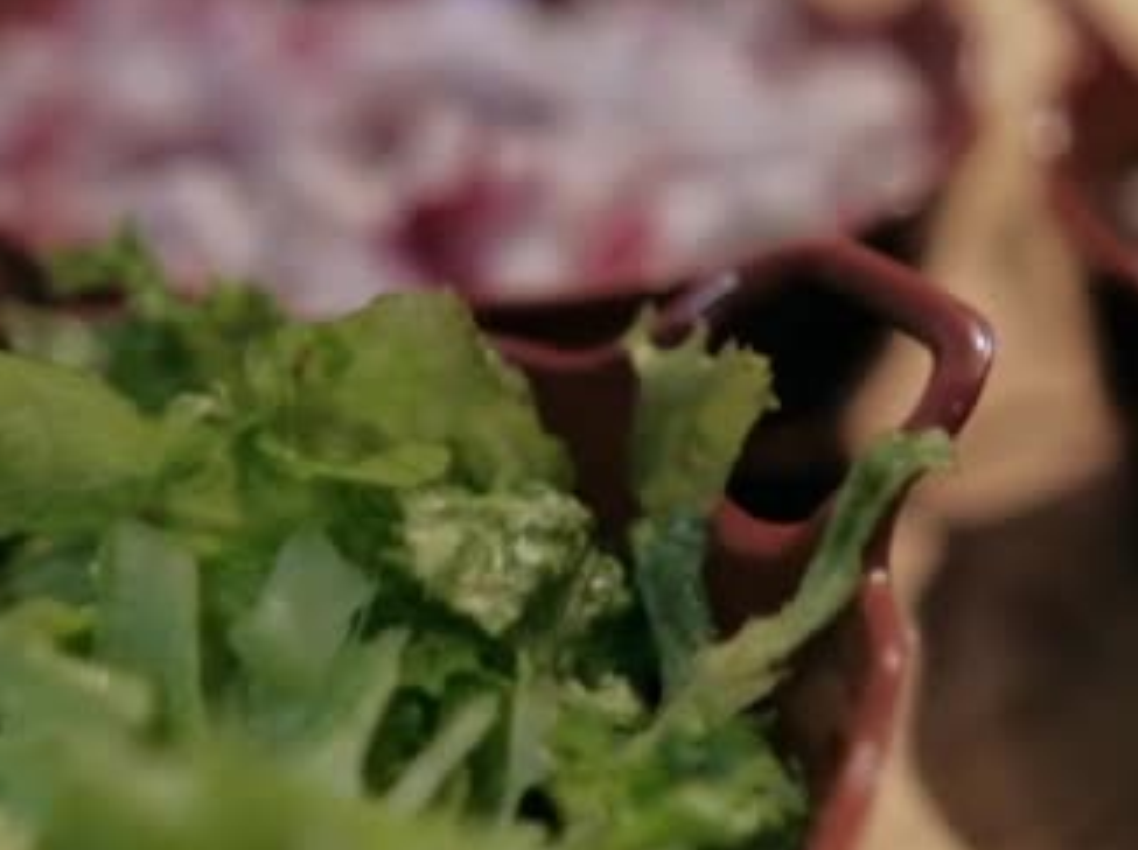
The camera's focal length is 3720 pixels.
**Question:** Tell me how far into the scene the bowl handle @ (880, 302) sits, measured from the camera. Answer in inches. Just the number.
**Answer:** 12.5

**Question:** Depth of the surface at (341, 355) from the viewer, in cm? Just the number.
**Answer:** 32.2

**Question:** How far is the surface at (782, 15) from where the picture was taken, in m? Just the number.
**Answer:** 0.460

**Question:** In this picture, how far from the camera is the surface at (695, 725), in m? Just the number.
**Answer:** 0.298

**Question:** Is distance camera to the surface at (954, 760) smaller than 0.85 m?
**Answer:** yes

